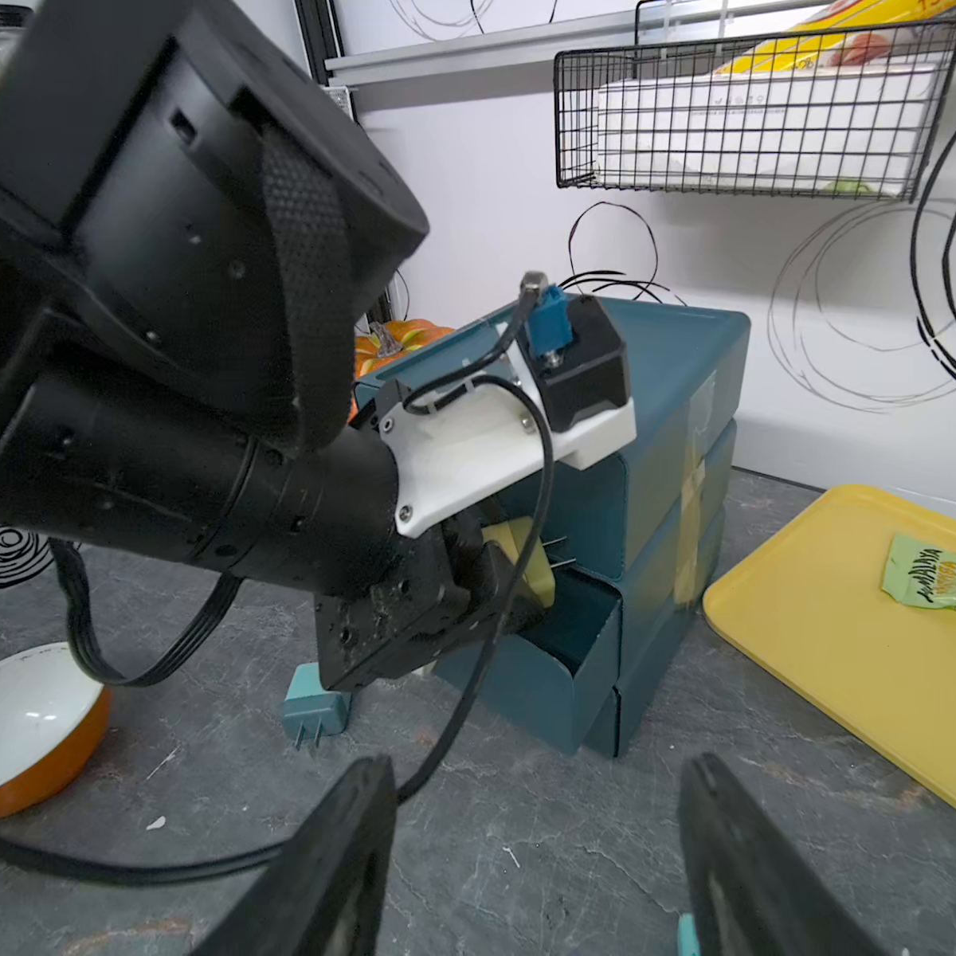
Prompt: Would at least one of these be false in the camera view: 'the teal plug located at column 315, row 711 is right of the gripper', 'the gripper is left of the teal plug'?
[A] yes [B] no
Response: A

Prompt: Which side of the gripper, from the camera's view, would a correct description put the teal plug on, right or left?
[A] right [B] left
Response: B

